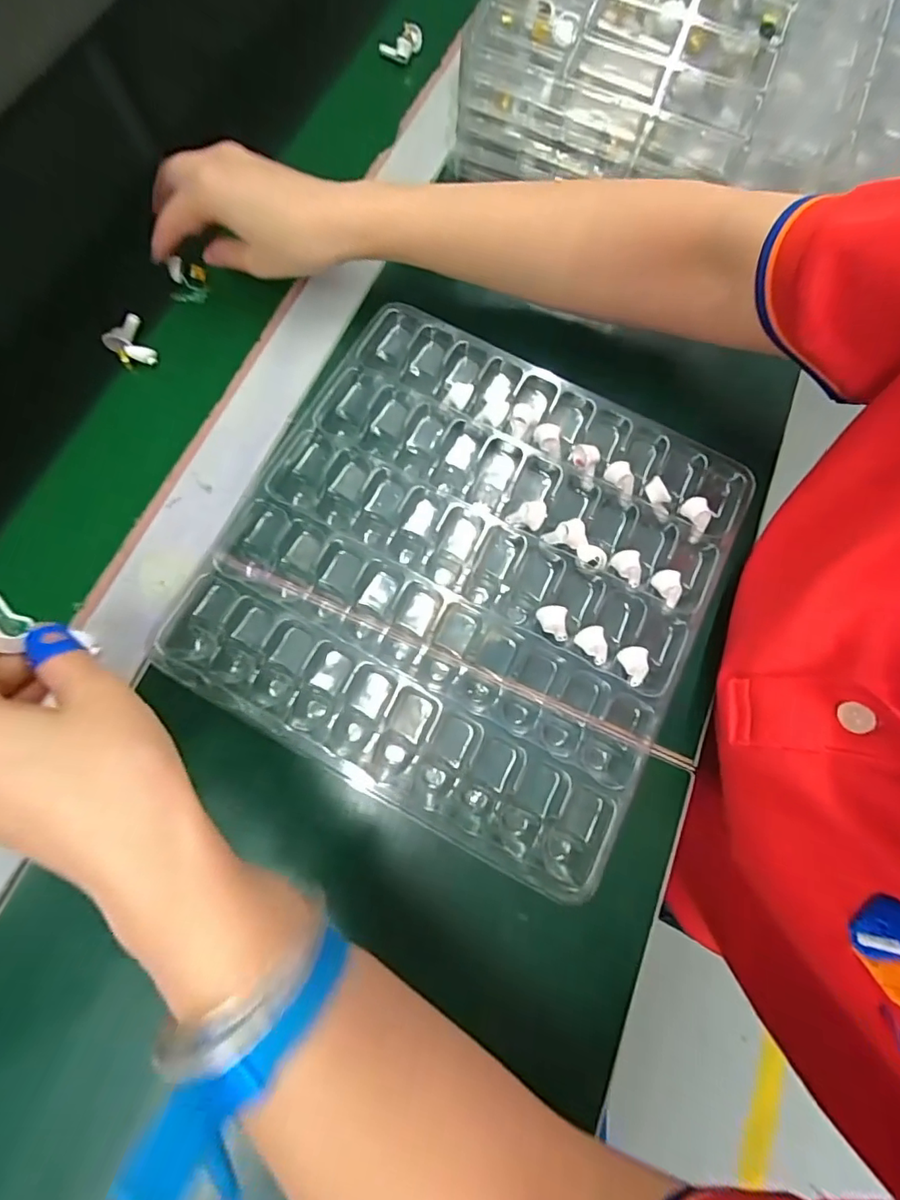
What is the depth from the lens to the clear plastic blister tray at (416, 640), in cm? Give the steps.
Edges: (222, 535), (657, 753)
Actual size parallel to the image plane ≈ 27.7 cm
Size in the image = √((657 − 222)² + (753 − 535)²) = 487 px
Focal length ≈ 520 px
Distance from the camera = focal length × actual size / size in the image = 520 × 27.7 / 487 = 29.6 cm
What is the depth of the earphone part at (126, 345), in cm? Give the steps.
Edges: (117, 325), (153, 367)
Actual size parallel to the image plane ≈ 3.7 cm
Size in the image = √((153 − 117)² + (367 − 325)²) = 55 px
Distance from the camera = focal length × actual size / size in the image = 520 × 3.7 / 55 = 35.0 cm
